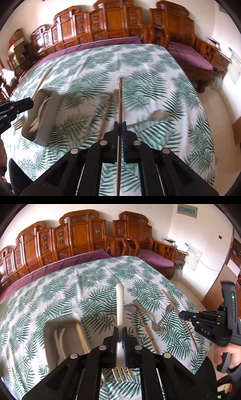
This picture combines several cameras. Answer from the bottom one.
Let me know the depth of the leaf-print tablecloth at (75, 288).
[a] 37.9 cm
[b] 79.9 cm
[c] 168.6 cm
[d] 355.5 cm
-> a
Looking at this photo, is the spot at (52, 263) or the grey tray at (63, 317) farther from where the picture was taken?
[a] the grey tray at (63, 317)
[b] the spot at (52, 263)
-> b
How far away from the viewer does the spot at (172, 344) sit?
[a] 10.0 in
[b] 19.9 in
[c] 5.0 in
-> a
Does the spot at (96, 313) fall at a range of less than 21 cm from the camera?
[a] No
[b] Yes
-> a
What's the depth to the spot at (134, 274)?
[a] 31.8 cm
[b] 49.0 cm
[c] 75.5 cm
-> b
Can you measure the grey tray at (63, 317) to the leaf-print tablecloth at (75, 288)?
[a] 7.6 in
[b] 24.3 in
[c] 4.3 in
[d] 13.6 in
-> a
